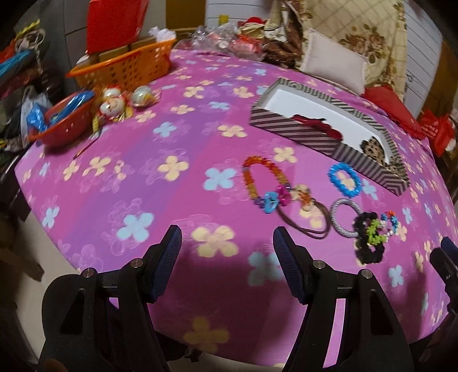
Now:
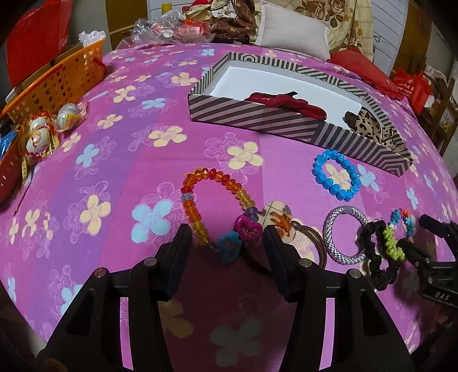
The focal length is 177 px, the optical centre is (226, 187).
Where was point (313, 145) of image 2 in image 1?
[332, 158]
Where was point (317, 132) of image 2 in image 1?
[336, 149]
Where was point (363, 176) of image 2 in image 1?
[365, 186]
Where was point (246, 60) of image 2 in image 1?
[292, 86]
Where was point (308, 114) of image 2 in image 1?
[331, 134]
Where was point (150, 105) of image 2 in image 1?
[217, 106]
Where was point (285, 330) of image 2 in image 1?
hidden
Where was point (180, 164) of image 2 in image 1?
[242, 150]
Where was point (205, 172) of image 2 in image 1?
[259, 158]
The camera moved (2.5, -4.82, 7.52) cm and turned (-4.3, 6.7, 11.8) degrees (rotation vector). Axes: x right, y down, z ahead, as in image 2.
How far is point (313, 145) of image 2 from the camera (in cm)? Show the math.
Match in image 1: (332, 158)
Lens distortion: too large to triangulate
Estimated depth ≈ 19.1 cm
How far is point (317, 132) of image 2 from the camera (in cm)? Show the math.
Match in image 1: (336, 149)
Lens distortion: too large to triangulate
Estimated depth ≈ 17.2 cm
